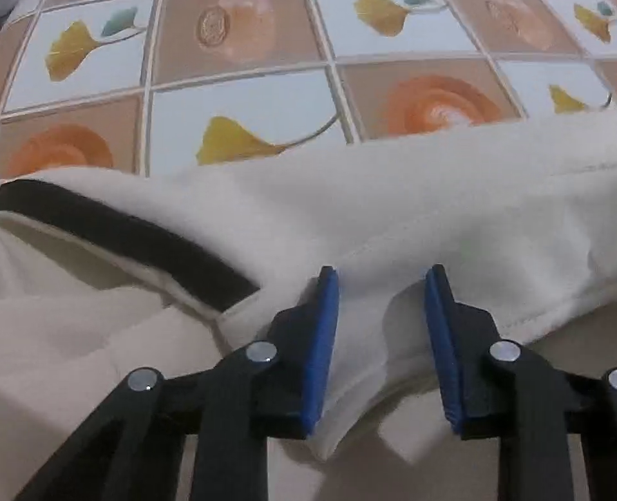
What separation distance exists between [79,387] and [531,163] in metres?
0.20

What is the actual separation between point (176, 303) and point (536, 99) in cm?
21.8

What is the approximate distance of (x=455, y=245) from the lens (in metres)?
0.13

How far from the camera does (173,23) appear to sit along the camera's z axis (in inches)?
7.95

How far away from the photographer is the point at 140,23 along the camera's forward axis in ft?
0.66

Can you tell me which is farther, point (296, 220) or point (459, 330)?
point (296, 220)

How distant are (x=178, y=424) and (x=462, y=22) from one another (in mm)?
265

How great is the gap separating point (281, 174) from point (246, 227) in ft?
0.09

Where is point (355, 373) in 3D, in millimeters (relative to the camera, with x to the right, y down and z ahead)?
(14, 41, 125)

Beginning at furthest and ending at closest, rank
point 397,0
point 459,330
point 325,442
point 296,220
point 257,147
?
1. point 397,0
2. point 257,147
3. point 296,220
4. point 325,442
5. point 459,330

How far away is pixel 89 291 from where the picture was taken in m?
0.13

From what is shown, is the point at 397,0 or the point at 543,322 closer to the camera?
the point at 543,322

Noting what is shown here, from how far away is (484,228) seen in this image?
0.424 feet

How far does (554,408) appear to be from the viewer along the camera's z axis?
0.06 metres

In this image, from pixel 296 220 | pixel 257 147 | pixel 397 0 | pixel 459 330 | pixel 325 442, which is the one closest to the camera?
pixel 459 330

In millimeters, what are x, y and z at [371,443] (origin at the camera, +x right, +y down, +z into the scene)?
(19, 68, 125)

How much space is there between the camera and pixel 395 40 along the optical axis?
20.4 cm

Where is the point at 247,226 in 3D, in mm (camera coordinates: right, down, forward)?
(-21, -8, 135)

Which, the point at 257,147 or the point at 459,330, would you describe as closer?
the point at 459,330

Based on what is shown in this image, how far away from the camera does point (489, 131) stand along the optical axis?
0.533 ft

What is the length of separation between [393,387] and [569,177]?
108 millimetres

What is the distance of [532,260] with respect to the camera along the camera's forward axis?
0.420 feet

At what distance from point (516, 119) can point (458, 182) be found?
76mm
